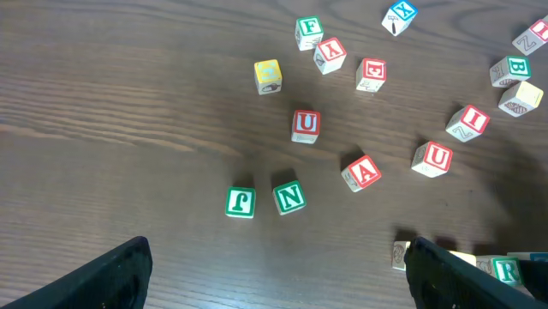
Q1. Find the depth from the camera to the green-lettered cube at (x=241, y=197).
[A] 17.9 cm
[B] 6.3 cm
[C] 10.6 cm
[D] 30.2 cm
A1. D

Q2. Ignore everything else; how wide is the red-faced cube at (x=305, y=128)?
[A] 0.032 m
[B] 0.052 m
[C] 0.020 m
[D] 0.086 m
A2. A

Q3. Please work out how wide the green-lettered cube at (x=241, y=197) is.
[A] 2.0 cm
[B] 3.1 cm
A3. B

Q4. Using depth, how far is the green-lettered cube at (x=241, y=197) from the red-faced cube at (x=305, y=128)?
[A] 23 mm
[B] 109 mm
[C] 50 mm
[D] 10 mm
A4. B

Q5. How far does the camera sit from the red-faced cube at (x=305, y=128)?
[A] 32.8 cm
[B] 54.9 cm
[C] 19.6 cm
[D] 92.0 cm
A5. A

